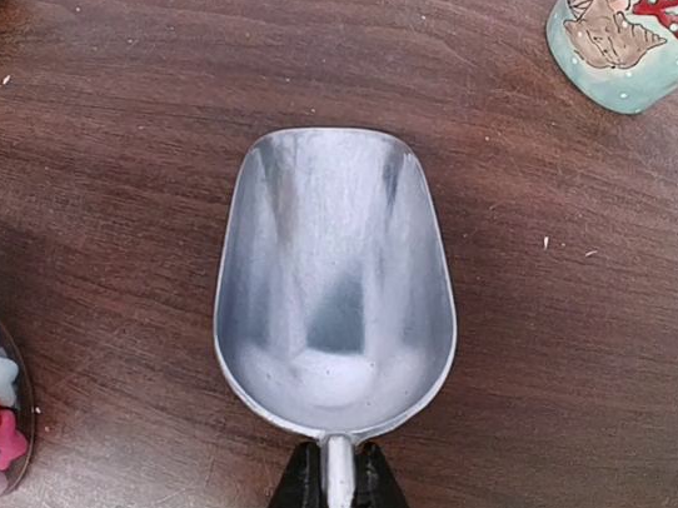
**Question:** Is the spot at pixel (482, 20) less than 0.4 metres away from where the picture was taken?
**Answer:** yes

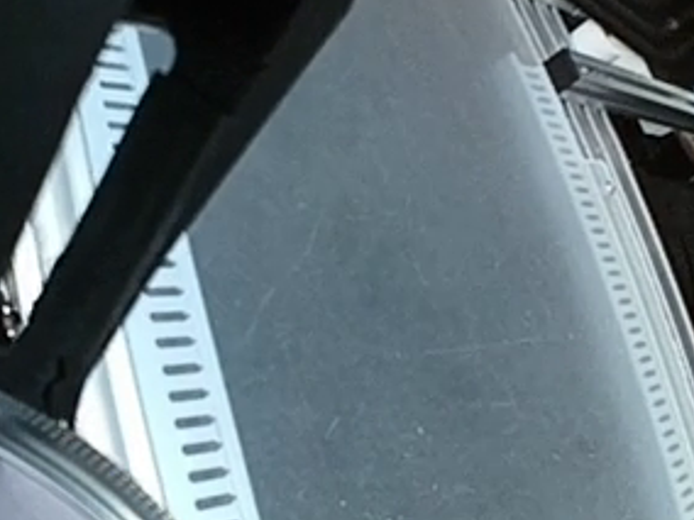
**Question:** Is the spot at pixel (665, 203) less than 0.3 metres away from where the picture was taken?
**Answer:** no

